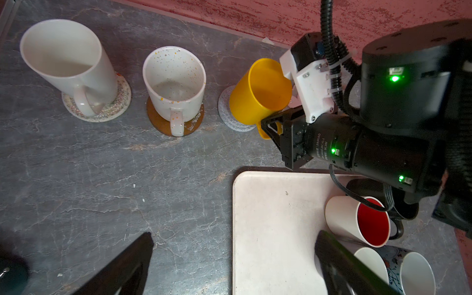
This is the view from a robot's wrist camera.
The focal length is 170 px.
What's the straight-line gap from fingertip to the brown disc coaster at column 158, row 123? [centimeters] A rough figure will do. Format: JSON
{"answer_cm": 28}

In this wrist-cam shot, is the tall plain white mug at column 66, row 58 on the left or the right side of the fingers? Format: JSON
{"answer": "left"}

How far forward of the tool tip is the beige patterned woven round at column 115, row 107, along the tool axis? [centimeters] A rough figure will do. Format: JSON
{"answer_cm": 24}

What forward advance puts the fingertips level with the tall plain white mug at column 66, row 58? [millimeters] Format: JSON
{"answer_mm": 219}

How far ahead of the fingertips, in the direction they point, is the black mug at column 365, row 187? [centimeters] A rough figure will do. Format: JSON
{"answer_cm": 23}

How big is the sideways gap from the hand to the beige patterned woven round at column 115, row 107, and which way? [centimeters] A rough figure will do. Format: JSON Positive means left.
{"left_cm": 22}

